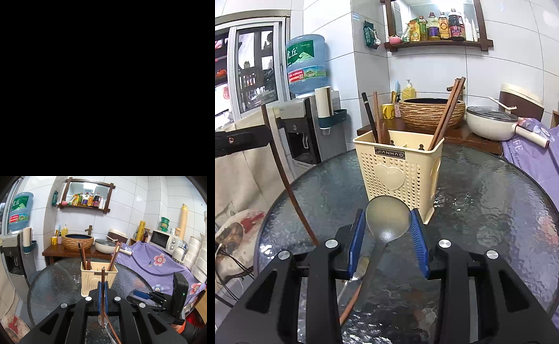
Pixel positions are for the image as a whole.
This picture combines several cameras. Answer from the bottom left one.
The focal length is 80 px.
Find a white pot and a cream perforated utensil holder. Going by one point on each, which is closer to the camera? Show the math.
White pot: at (105, 246), depth ~ 84.3 cm
Cream perforated utensil holder: at (98, 278), depth ~ 30.4 cm
Depths: 30.4 < 84.3
Answer: cream perforated utensil holder
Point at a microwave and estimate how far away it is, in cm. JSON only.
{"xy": [163, 240], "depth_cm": 80.0}
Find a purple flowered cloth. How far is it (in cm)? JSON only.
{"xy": [155, 260], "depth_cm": 80.7}
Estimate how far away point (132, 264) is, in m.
0.868
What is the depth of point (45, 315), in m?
0.200
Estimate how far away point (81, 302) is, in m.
0.072
